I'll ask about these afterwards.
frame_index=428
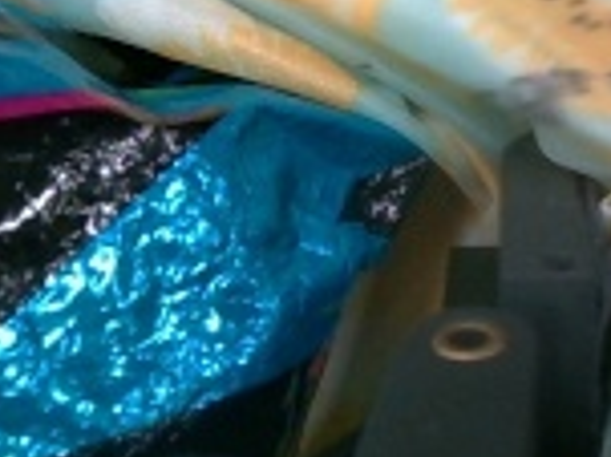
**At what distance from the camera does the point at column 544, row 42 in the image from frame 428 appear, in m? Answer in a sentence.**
The distance from the camera to the point at column 544, row 42 in the image from frame 428 is 0.089 metres.

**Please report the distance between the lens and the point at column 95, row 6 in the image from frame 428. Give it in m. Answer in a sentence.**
The distance between the lens and the point at column 95, row 6 in the image from frame 428 is 0.115 metres.

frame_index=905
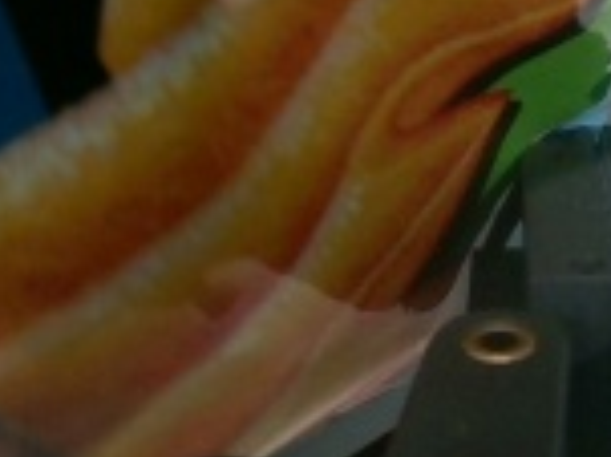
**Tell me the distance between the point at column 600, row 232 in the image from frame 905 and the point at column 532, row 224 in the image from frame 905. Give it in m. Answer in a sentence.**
The straight-line distance between the point at column 600, row 232 in the image from frame 905 and the point at column 532, row 224 in the image from frame 905 is 0.007 metres.

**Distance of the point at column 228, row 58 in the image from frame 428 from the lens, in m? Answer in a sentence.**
The point at column 228, row 58 in the image from frame 428 appears at a camera distance of 0.101 metres.

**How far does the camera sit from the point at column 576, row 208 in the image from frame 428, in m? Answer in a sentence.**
The point at column 576, row 208 in the image from frame 428 lies at roughly 0.087 metres from the camera.

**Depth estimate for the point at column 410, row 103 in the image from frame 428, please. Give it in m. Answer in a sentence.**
From where the picture was taken, the point at column 410, row 103 in the image from frame 428 is about 0.101 metres away.

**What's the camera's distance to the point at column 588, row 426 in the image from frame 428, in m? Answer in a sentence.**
The range from the camera to the point at column 588, row 426 in the image from frame 428 is 0.079 metres.

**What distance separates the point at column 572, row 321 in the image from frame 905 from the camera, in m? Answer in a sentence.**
The point at column 572, row 321 in the image from frame 905 lies at roughly 0.079 metres from the camera.

